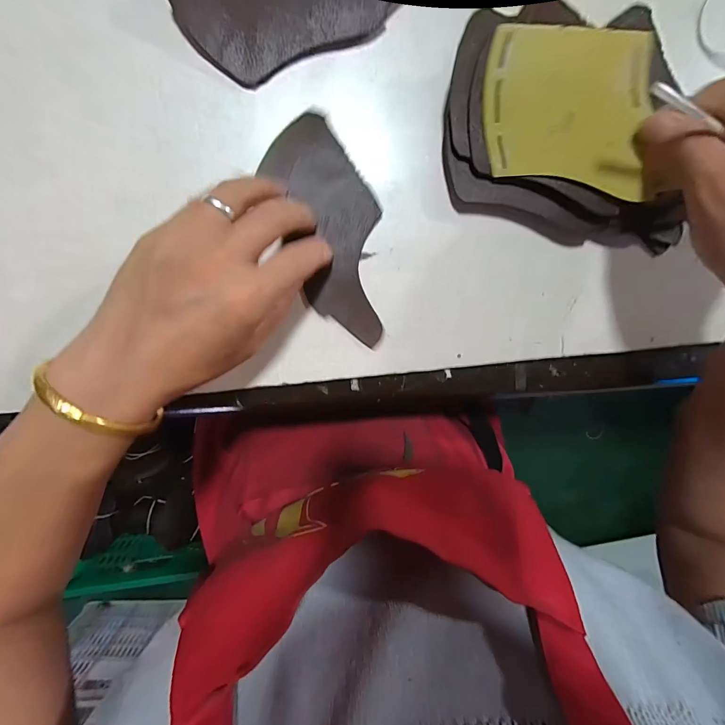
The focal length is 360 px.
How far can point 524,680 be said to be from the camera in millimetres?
155

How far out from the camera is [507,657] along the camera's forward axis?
0.162 m

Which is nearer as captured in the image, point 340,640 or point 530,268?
point 340,640

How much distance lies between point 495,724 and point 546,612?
4.8cm

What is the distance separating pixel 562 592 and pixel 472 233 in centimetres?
21.8

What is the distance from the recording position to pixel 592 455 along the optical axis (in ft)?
3.600

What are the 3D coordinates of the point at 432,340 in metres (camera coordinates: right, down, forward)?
(0.052, -0.016, 0.267)

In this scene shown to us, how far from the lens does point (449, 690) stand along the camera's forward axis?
0.514ft

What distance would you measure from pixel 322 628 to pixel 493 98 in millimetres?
305

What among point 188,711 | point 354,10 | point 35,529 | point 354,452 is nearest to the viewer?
point 188,711

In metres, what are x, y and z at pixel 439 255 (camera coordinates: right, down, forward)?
(0.055, -0.076, 0.257)

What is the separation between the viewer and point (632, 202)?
22.6 cm

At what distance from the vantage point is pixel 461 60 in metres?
0.215

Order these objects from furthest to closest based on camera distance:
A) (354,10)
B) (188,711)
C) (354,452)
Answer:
1. (354,452)
2. (354,10)
3. (188,711)

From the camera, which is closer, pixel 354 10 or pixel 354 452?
pixel 354 10

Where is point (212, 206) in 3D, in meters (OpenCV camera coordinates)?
(-0.080, -0.083, 0.193)

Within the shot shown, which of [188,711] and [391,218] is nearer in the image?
[188,711]

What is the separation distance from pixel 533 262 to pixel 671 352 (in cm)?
13.6

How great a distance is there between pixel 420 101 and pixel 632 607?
12.75 inches

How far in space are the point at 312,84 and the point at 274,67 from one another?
0.026 metres

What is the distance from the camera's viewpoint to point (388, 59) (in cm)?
23.6

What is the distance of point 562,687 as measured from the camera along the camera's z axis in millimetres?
144

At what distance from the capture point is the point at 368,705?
15.1 centimetres
